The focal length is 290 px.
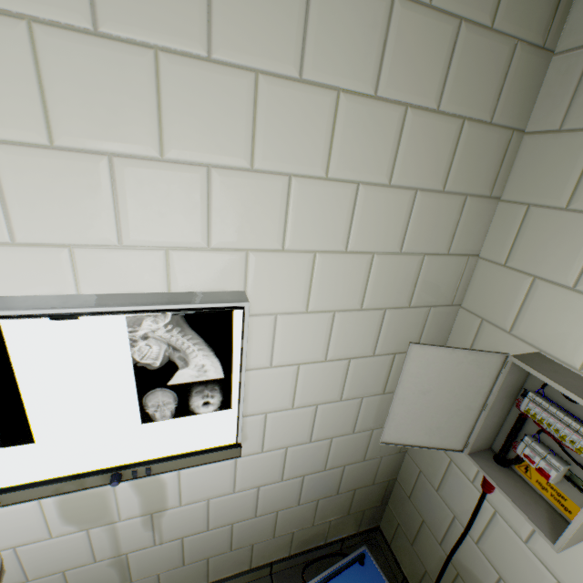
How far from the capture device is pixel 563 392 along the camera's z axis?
2.97 ft

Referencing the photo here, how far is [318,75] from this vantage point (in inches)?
33.0

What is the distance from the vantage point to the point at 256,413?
4.23 feet

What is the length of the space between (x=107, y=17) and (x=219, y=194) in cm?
44

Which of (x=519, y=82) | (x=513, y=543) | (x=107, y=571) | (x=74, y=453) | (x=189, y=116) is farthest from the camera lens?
(x=107, y=571)

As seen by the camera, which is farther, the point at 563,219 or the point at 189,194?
the point at 563,219

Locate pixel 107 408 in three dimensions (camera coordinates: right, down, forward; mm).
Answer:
(-596, 378, 942)

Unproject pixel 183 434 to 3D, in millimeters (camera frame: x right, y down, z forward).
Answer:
(-401, 533, 1083)

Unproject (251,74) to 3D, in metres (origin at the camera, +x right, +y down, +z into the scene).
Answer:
(-0.11, -0.59, 0.79)

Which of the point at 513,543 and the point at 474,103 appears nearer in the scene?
the point at 474,103

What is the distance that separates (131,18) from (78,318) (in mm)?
749

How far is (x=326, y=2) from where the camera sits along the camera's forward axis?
0.78m

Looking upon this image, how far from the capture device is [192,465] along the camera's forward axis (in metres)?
1.14

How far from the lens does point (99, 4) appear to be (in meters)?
0.65

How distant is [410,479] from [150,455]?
1531mm

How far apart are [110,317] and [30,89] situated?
57 cm

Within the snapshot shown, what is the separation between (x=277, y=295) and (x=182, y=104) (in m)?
0.64

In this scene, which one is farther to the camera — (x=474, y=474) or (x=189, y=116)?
(x=474, y=474)

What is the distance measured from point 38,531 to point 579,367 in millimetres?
2130

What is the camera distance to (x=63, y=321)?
0.80 meters

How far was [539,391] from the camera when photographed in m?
1.09

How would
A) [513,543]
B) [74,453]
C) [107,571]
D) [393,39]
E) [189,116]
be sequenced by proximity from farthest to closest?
[107,571] > [513,543] > [74,453] > [393,39] > [189,116]

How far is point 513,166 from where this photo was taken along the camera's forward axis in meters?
1.18
